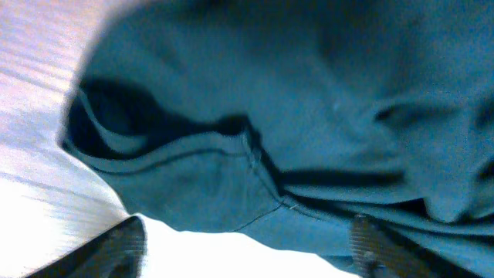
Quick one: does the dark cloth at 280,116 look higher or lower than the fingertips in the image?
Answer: In the image, the dark cloth at 280,116 appears higher than the fingertips.
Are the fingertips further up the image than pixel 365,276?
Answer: Yes.
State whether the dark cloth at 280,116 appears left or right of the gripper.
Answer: That's right.
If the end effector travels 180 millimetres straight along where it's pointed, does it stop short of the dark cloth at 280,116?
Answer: no
